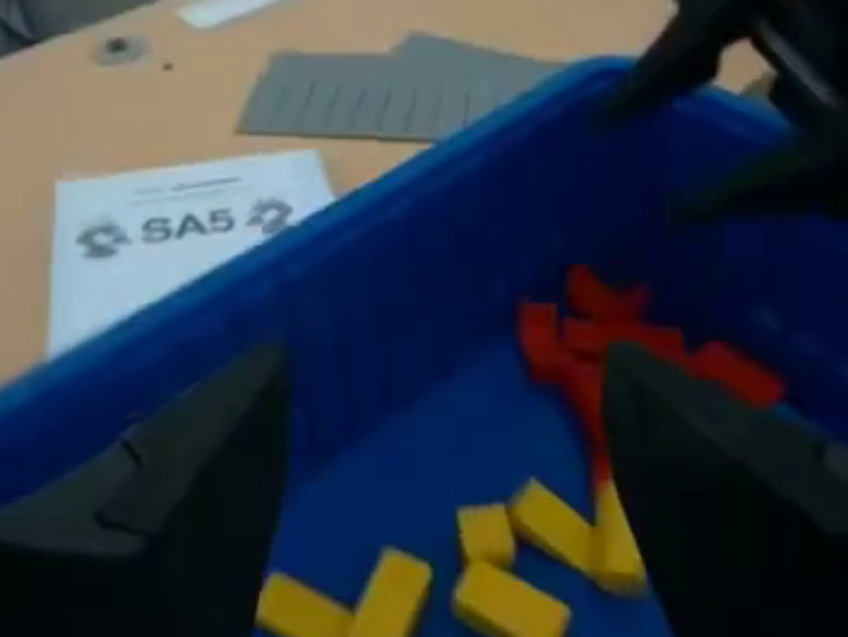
Q1. Gripper needs to face the yellow block near (390, 606). What's the shift across and up/down? Reply in plain English.
A1. The move is 7 mm left and 295 mm down.

Q2. How far ahead of your fingertips is the yellow block near (390, 606), counting only the way the gripper faces? Reply in plain English.
A2. Roughly 251 mm.

